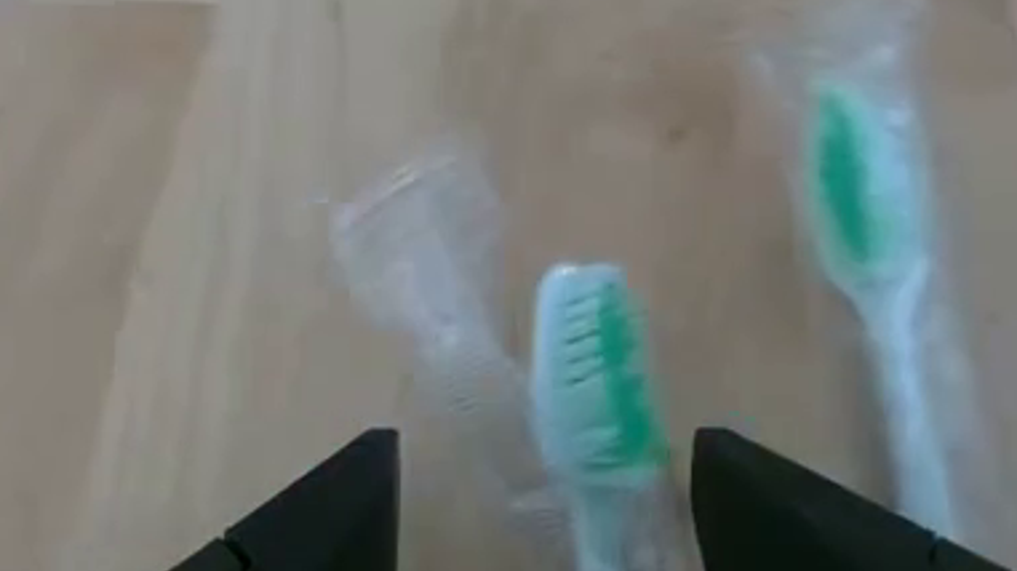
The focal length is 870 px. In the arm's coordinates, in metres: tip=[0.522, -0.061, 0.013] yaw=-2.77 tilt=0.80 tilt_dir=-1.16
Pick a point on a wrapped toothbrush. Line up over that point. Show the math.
Wrapped toothbrush: at (596, 420)
Spot straight below the gripper: (540, 480)
Error right in the image ≈ 0.007 m
Error up in the image ≈ 0.008 m
Image right, in the arm's axes = (cos(yaw), sin(yaw)) = (cos(-2.77), sin(-2.77)) = (-0.932, -0.363)
Image up, in the arm's axes = (-sin(yaw), cos(yaw)) = (0.363, -0.932)
Move = error right × image right + error up × image up = 0.007 × (-0.932, -0.363) + 0.008 × (0.363, -0.932) = (-0.004, -0.010) m
Goal = tip + move = (0.522, -0.061) + (-0.004, -0.010) = (0.518, -0.071) m
Distance to move = √((-0.004)² + (-0.010)²) = 0.011 m
Already lined up (within 0.02 m)? 0.011 < 0.02, so yes
